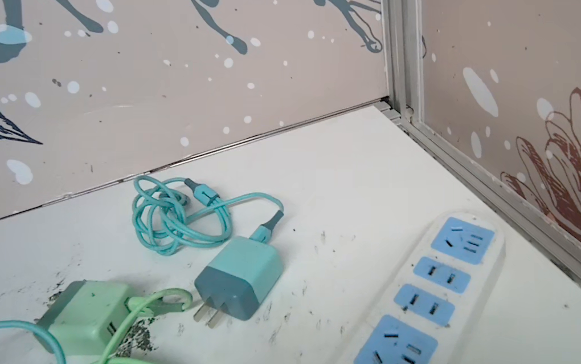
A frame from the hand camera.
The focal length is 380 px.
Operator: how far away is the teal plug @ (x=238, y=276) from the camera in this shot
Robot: Measured from the camera, the teal plug @ (x=238, y=276) is 0.272 meters away.
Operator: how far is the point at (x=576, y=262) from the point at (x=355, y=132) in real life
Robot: The point at (x=355, y=132) and the point at (x=576, y=262) sit about 0.258 meters from each other.
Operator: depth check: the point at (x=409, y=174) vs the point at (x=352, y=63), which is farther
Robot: Seen from the camera, of the point at (x=409, y=174) and the point at (x=352, y=63) the further one is the point at (x=352, y=63).
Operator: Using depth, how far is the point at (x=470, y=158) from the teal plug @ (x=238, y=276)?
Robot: Measured in 3D, the distance from the point at (x=470, y=158) to the teal plug @ (x=238, y=276) is 0.308 meters.
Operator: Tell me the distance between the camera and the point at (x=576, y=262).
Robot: From where the picture was taken, the point at (x=576, y=262) is about 0.292 meters away.
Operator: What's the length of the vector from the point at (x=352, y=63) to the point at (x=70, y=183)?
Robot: Going straight from the point at (x=352, y=63) to the point at (x=70, y=183) covers 0.361 meters.
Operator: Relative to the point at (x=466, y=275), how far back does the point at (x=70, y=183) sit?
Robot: With the point at (x=466, y=275) set to zero depth, the point at (x=70, y=183) sits at 0.278 meters.
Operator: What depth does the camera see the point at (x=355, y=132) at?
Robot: Seen from the camera, the point at (x=355, y=132) lies at a depth of 0.445 meters.
